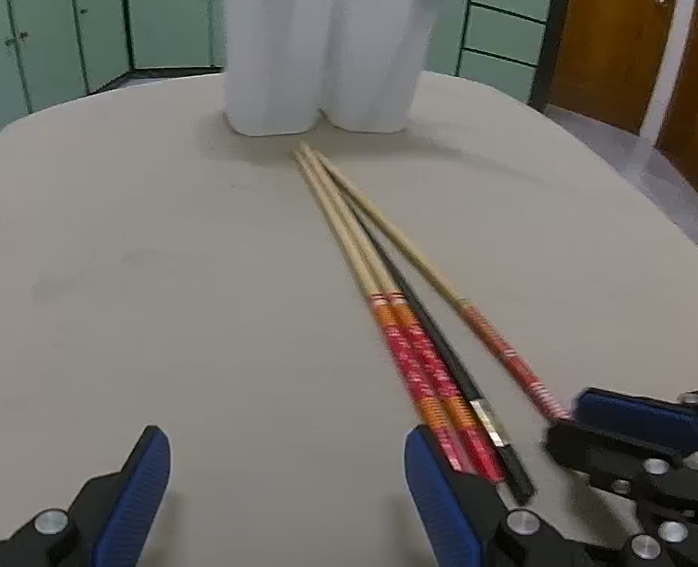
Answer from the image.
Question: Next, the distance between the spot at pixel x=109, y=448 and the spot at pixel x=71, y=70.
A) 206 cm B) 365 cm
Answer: A

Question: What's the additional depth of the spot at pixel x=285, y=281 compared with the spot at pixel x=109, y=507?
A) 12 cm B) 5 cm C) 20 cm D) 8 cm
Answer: A

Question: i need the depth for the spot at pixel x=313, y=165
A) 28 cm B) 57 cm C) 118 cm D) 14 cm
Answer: A

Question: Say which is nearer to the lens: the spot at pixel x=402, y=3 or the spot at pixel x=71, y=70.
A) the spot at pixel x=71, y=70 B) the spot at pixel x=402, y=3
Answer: B

